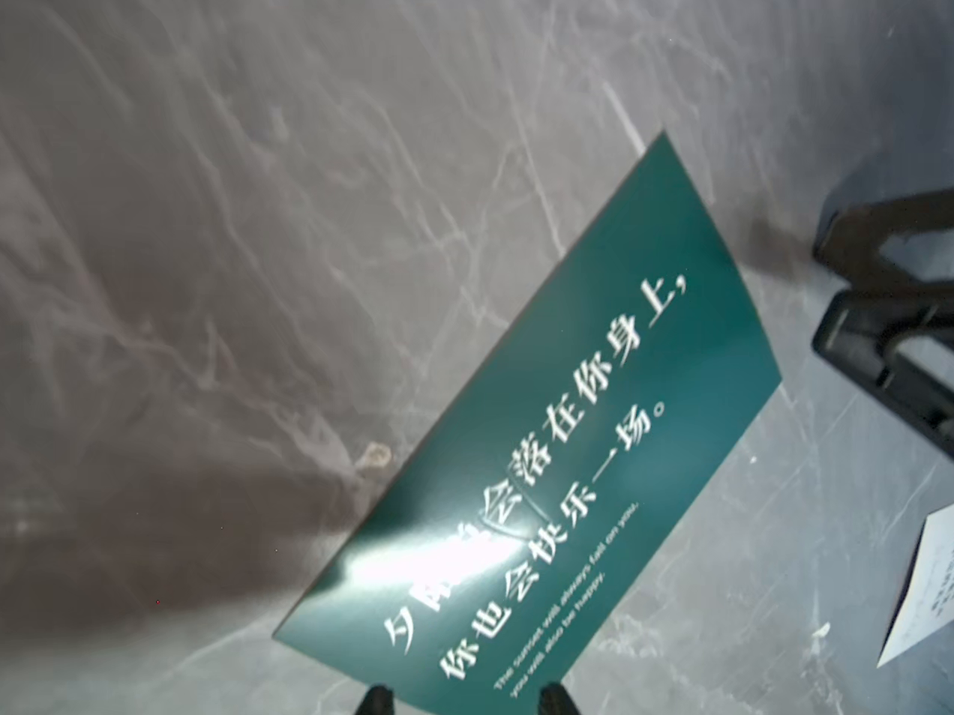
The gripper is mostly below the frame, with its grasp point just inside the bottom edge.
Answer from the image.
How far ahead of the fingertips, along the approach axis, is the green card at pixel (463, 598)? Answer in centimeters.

3.9

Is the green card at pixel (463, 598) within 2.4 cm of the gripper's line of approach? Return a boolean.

True

